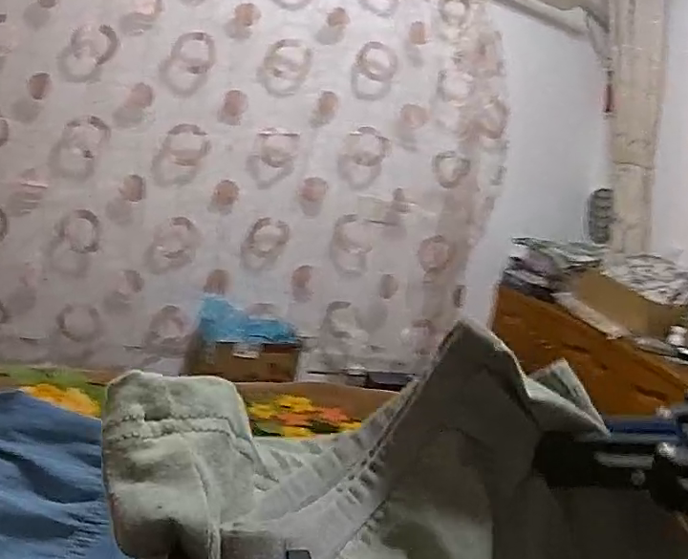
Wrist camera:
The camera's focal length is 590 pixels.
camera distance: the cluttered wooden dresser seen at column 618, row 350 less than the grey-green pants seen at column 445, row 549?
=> no
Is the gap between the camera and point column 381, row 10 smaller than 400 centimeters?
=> yes
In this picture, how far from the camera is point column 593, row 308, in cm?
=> That's 192.4 centimeters.
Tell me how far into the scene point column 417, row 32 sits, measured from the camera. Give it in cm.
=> Somewhere near 203.3 centimeters.
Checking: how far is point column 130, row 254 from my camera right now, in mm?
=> 1855 millimeters from the camera.
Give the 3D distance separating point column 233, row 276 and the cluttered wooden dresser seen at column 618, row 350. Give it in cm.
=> ~128.6 centimeters
